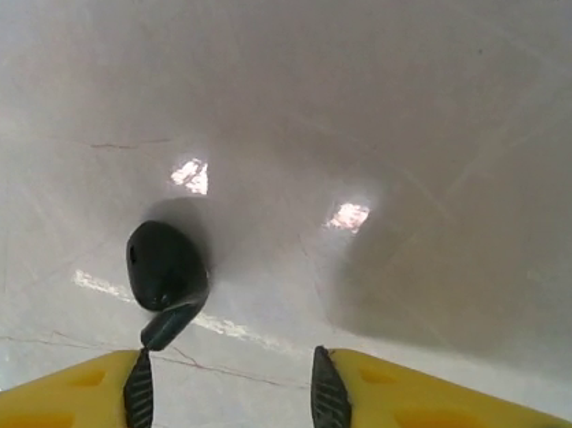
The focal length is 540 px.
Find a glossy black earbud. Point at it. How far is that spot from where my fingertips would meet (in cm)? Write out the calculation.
Where the fingertips would meet: pixel (230, 376), depth ≈ 9.3 cm
Glossy black earbud: pixel (166, 264), depth ≈ 9.8 cm
Forward = object depth − fingertip depth = 9.8 − 9.3 = 0.5 cm
Right of the fingertips ≈ -1.2 cm
Down from the fingertips ≈ -1.9 cm
Distance = √(forward² + right² + down²) = √(0.5² + (-1.2)² + (-1.9)²) = 2.3 cm
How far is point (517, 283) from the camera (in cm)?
8.4
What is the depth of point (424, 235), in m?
0.085
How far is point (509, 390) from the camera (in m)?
0.094
